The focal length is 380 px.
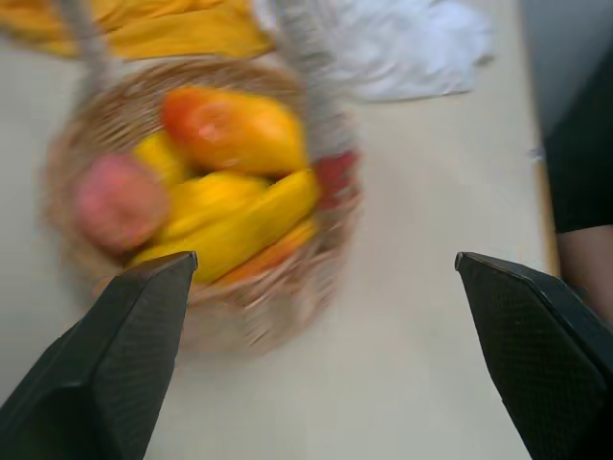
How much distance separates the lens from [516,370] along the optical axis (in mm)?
75

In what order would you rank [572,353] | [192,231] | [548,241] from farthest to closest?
[548,241]
[192,231]
[572,353]

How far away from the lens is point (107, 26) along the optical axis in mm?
429

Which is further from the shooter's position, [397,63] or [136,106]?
[397,63]

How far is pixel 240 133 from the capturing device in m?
0.267

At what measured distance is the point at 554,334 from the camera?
64 millimetres

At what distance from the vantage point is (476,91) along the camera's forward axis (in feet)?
1.551

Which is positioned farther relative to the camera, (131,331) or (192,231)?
(192,231)

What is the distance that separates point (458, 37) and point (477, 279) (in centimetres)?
45.3

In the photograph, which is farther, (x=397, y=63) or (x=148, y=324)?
(x=397, y=63)

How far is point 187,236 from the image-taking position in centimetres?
24.2

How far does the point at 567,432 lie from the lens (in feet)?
0.203

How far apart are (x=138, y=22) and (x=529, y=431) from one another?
52.1 cm

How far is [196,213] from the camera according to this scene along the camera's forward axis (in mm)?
246

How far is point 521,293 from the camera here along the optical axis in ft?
0.241

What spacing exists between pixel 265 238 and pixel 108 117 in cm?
16.3

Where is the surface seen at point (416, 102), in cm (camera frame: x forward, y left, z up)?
(45.7, -14.0, 15.4)

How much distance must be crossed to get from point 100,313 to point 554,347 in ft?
0.257

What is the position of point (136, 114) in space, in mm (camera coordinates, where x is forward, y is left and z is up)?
(307, 134, 93)

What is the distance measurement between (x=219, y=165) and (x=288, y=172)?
1.97 inches

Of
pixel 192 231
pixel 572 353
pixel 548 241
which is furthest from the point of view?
pixel 548 241

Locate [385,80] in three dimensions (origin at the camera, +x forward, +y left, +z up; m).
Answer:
(0.444, -0.100, 0.175)
